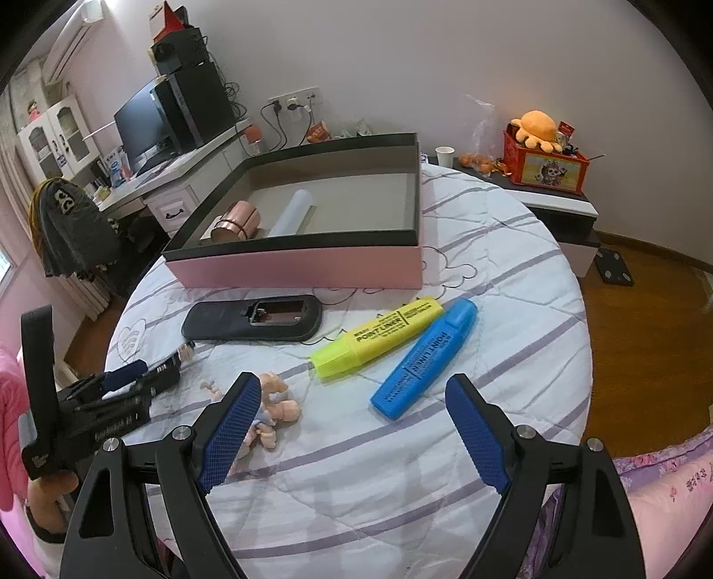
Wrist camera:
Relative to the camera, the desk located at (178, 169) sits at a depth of 729 mm.
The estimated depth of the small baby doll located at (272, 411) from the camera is 167 mm.
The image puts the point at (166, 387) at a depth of 191 mm.
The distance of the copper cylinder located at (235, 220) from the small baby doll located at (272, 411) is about 219 mm.
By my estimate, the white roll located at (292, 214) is 298 mm from the camera.
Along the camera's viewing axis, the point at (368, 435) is 159 mm out.
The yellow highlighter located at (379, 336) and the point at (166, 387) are 186 mm apart.
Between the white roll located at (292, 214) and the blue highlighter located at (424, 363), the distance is 223 mm.
